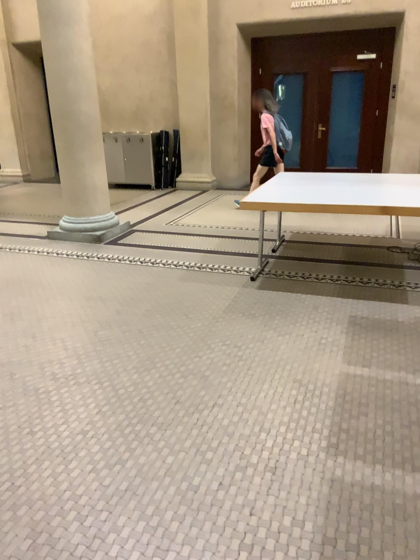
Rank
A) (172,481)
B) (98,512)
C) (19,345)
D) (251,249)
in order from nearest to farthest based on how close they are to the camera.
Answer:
(98,512) < (172,481) < (19,345) < (251,249)

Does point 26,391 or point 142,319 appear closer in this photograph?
point 26,391

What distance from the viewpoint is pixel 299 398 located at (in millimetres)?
2447

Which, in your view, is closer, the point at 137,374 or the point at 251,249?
the point at 137,374

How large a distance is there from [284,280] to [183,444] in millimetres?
2202

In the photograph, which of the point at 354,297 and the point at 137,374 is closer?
the point at 137,374

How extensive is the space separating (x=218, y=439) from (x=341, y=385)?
80cm

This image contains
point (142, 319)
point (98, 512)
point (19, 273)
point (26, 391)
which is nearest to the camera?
point (98, 512)

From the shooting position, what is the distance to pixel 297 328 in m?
3.22

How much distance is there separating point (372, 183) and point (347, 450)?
279 cm

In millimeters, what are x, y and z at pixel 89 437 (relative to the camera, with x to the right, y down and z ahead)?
(-565, 775, 2197)

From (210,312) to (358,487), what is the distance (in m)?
1.83

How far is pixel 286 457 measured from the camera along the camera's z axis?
2037mm

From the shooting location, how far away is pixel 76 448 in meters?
2.13

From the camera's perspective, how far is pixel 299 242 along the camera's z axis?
4.91 m

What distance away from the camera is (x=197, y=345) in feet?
9.94

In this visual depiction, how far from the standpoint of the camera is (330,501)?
5.93 feet

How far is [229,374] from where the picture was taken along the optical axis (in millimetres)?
2693

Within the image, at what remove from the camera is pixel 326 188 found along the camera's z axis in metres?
4.06

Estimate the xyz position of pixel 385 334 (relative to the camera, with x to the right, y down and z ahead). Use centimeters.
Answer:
(117, 40, 308)

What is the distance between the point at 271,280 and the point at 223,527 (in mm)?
2564

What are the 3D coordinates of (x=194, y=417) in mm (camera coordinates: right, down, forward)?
(-72, 718, 2314)

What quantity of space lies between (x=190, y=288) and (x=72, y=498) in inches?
89.7
